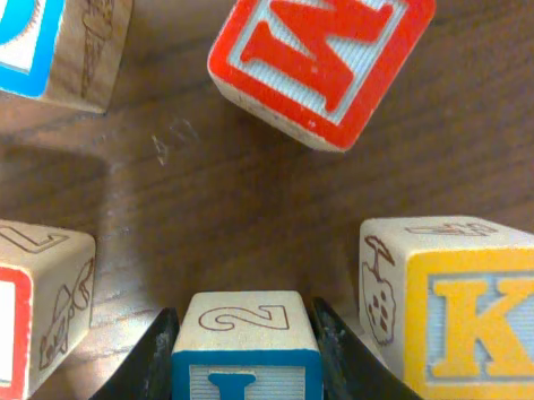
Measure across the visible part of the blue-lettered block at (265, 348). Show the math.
Physical span ~ 2.8 cm
Opposite edges: (173, 348), (318, 348)
Span in pixels = 318 - 173 = 145 px
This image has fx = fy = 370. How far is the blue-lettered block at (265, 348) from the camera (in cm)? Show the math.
Distance = focal length * physical span / span in pixels = 370 * 2.8 / 145 = 7.1 cm
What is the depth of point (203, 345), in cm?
7.2
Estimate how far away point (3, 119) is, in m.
0.10
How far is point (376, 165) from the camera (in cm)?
9.6
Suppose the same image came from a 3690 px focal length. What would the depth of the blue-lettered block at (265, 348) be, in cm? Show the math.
Distance = focal length * physical span / span in pixels = 3690 * 2.8 / 145 = 71.3 cm
